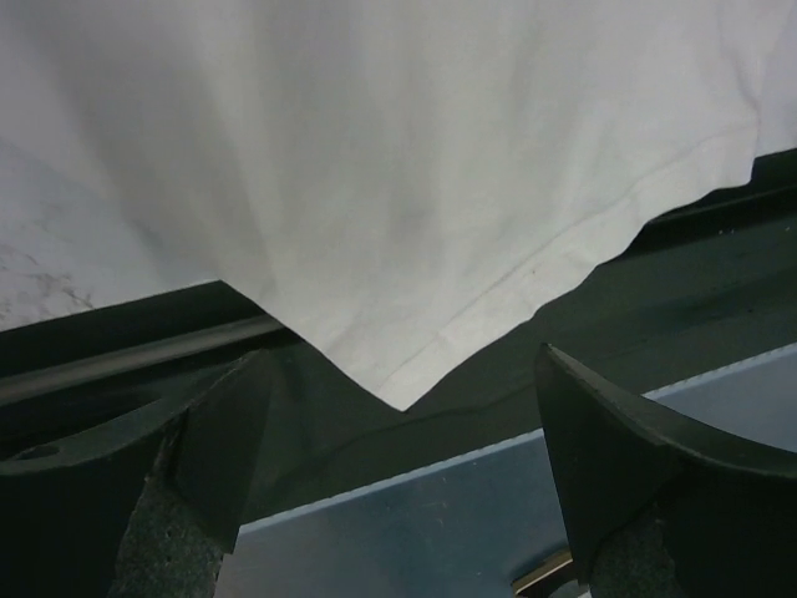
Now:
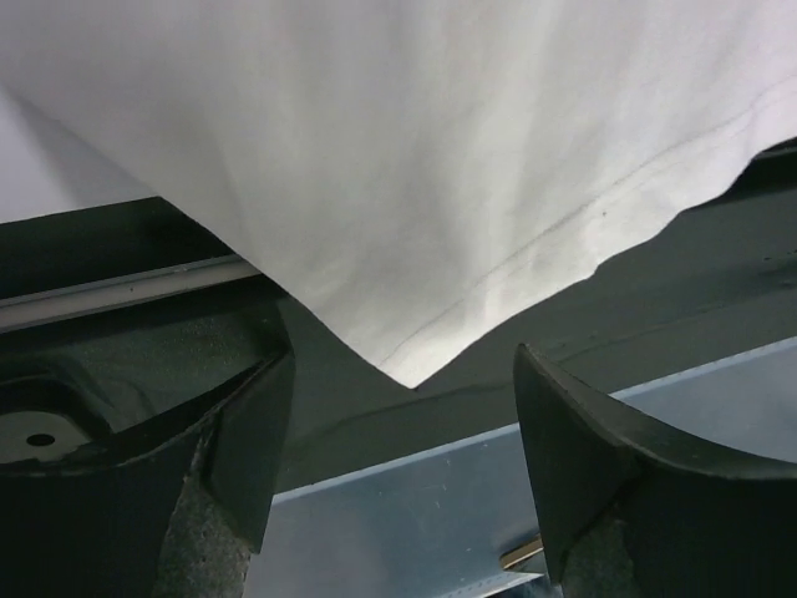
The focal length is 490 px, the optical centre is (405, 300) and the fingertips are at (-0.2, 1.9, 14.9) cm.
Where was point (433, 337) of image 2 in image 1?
[415, 369]
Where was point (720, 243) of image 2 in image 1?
[640, 286]
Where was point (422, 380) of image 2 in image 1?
[410, 404]
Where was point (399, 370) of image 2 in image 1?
[390, 396]
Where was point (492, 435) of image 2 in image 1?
[481, 453]
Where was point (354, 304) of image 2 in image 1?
[352, 346]
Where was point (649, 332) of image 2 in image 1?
[598, 360]
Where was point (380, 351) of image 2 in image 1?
[374, 381]
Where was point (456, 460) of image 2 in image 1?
[451, 477]
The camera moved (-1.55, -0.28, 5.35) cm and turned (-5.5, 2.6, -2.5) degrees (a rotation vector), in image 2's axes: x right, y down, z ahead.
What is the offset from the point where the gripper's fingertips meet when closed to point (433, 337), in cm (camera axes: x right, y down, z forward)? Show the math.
Match in image 1: (415, 369)
Lens distortion: small
With the camera's turn undone = (415, 369) rotated by (5.5, -2.6, 2.5) degrees = (391, 321)
Shift in x = 391 - 433 = -42 px
Pixels from centre = 391 - 405 = -14 px
Depth = (focal length * move right - pixels from centre * move ahead) / shift = (490 * (-1.55) - (-14) * 5.35) / (-42) = (-759.5 - (-74.9)) / (-42) = -684.6 / (-42) = 16.3 cm
Right of the camera = (x - centre x) * depth / focal length = (433 - 405) * 16.3 / 490 = 0.9 cm
Down from the camera = (y - centre y) * depth / focal length = (337 - 300) * 16.3 / 490 = 1.2 cm
Offset = (right, down, depth) - fingertips = (0.9, 1.2, 16.3) - (-0.2, 1.9, 14.9) = (1.1, -0.7, 1.4) cm
Between the fingers? maybe
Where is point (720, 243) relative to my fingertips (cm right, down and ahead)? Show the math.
Match in image 1: (640, 286)
Lens distortion: small
With the camera's turn undone = (640, 286) rotated by (5.5, -2.6, 2.5) degrees = (616, 249)
Shift in x = 616 - 720 = -104 px
Pixels from centre = 616 - 405 = 211 px
Depth = (focal length * move right - pixels from centre * move ahead) / shift = (490 * (-1.55) - 211 * 5.35) / (-104) = (-759.5 - 1128.85) / (-104) = -1888.35 / (-104) = 18.2 cm
Right of the camera ≈ 11.9 cm
Down from the camera ≈ -2.2 cm
Offset = (right, down, depth) - fingertips = (11.9, -2.2, 18.2) - (-0.2, 1.9, 14.9) = (12.1, -4.1, 3.3) cm
Between the fingers? no
